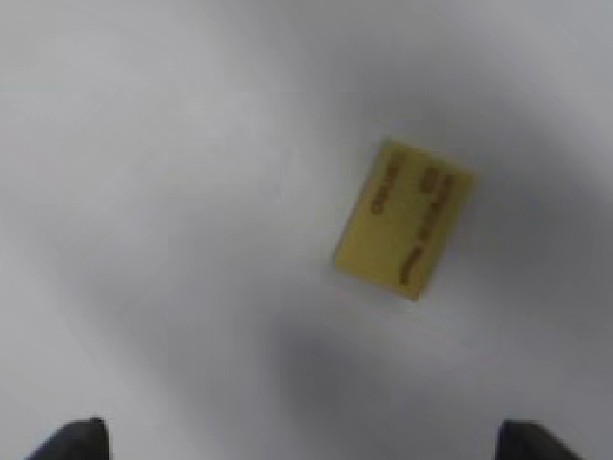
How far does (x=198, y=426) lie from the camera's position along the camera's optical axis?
0.203 meters

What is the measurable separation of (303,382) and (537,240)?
0.063 meters

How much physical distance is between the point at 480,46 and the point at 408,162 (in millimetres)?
30

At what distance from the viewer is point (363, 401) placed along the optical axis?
0.663 ft

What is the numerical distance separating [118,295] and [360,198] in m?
0.061

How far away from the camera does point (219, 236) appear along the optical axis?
0.197 meters

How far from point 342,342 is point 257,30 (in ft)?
0.244

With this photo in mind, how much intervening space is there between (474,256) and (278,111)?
56 mm

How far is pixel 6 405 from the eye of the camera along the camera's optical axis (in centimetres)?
20.2

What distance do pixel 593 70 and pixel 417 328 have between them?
70 millimetres

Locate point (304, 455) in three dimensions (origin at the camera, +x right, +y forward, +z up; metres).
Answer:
(0.000, 0.204, -0.054)

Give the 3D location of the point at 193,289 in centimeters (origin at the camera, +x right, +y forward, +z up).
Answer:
(-2.6, 19.9, -1.4)

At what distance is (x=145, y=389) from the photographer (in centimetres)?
20.1

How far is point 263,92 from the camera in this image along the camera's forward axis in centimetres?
19.4

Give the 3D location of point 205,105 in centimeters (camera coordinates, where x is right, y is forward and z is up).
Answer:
(-2.3, 19.4, 2.8)

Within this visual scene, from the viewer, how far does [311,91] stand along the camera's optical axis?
0.194m

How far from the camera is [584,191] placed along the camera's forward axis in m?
0.196

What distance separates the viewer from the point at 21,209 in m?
0.196
